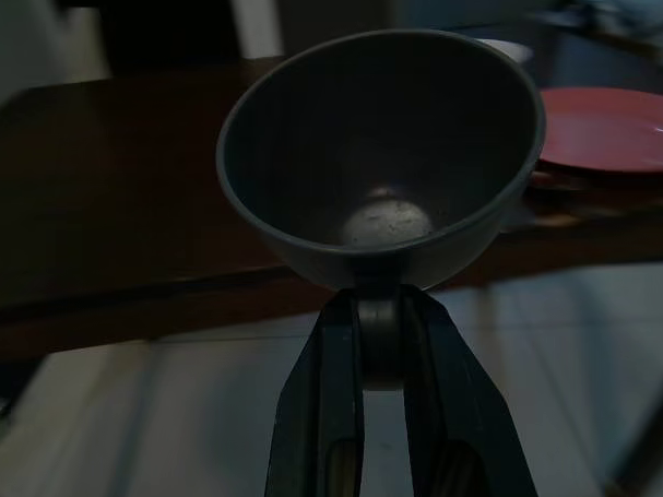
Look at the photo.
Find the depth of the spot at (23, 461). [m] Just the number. 0.932
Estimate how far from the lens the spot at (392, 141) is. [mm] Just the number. 157
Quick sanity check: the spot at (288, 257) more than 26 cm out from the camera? nope
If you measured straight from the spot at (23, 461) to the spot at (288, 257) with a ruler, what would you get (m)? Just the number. 1.133
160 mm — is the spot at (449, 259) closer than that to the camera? yep
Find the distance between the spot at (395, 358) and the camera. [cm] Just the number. 9.5
